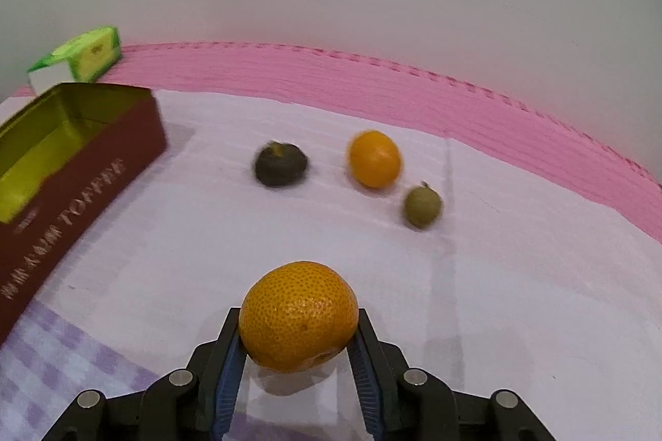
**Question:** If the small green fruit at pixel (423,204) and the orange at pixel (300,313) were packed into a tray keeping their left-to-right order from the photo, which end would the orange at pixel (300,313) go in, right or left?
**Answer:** left

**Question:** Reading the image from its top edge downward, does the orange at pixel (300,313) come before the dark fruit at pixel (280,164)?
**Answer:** no

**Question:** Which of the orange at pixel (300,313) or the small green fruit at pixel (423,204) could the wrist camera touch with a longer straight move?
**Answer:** the small green fruit

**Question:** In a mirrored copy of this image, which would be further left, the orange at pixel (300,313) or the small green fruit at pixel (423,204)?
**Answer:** the small green fruit

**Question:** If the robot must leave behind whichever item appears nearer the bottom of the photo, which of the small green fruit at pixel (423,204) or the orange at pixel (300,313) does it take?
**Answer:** the small green fruit

